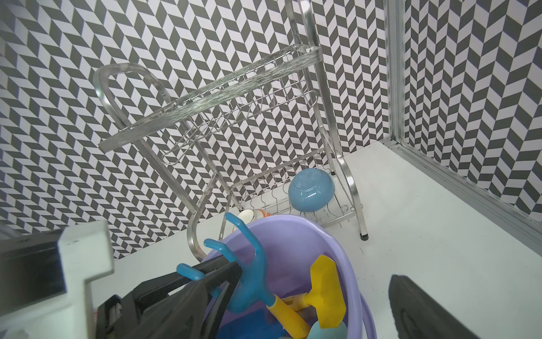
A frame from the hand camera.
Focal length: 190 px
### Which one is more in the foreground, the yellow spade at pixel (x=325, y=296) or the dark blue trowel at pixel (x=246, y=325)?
yellow spade

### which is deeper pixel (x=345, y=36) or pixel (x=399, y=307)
pixel (x=345, y=36)

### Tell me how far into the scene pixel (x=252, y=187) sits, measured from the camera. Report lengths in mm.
646

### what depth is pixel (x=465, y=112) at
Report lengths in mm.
388

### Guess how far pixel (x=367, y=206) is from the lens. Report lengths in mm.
446

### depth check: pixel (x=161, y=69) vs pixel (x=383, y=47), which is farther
pixel (x=383, y=47)

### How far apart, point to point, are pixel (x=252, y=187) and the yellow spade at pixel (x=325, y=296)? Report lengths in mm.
483

